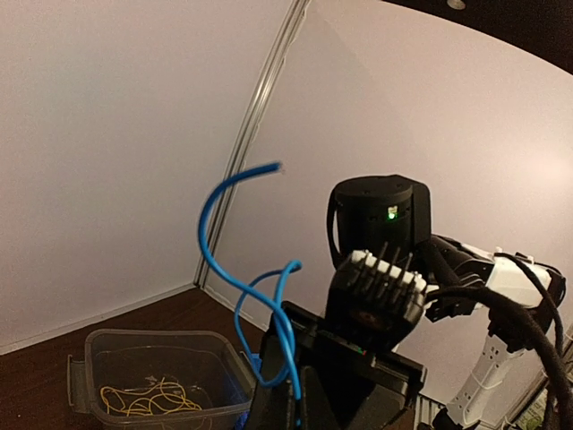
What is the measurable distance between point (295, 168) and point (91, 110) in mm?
511

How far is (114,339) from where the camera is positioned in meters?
0.384

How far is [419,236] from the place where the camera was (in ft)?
0.723

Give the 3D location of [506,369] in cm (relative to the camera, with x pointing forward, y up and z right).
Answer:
(36.5, -23.4, 34.3)

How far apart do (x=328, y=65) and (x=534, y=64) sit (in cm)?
54.7

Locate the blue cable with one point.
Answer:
(213, 262)

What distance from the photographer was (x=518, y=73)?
53.1 cm

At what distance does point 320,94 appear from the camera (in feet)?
2.419

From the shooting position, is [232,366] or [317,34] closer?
[232,366]

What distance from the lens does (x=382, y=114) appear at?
0.681 meters

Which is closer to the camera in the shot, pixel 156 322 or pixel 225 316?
pixel 156 322

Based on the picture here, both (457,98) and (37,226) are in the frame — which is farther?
(457,98)

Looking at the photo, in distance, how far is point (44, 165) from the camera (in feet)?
1.173

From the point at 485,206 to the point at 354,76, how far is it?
455 mm

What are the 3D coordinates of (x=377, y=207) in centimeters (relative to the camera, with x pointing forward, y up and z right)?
(19.3, 1.1, 5.5)

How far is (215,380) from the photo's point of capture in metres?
0.479

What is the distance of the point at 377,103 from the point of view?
68.3 centimetres

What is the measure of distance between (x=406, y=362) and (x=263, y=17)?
803 millimetres
